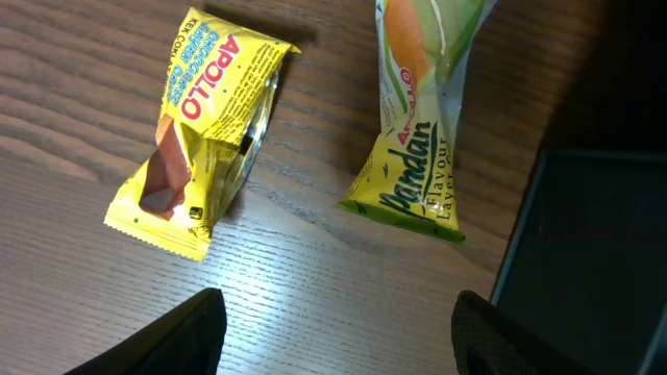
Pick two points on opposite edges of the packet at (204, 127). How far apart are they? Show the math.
Real size ≈ 10.5 cm
Opposite edges: (157, 245), (244, 28)
Apparent size = sqrt((244 - 157)^2 + (245 - 28)^2) = 234 px
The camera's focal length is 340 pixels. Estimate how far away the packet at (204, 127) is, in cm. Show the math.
Distance = focal length * real size / apparent size = 340 * 10.5 / 234 = 15.3 cm
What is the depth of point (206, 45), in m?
0.143
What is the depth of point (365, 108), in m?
0.168
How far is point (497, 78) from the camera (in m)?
0.164
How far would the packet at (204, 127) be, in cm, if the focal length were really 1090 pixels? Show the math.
Distance = focal length * real size / apparent size = 1090 * 10.5 / 234 = 48.9 cm
